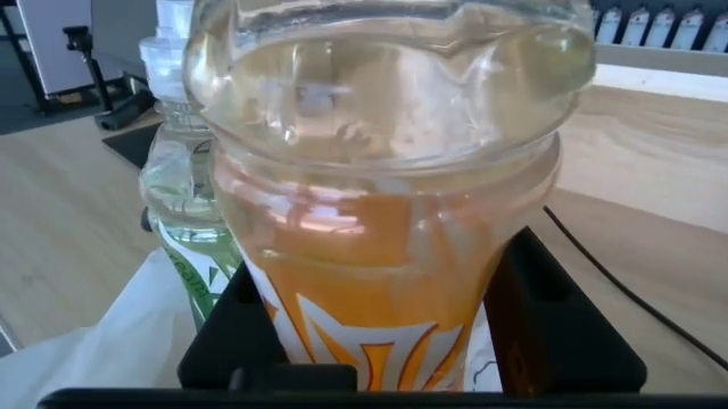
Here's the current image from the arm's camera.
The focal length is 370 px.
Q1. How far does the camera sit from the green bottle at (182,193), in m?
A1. 0.132 metres

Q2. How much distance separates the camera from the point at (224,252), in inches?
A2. 5.7 inches

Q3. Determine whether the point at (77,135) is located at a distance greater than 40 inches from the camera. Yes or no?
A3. no

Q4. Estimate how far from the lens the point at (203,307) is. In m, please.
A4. 0.165 metres

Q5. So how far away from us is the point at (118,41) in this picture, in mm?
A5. 557 millimetres

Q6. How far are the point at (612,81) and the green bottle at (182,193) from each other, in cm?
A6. 33.3 centimetres

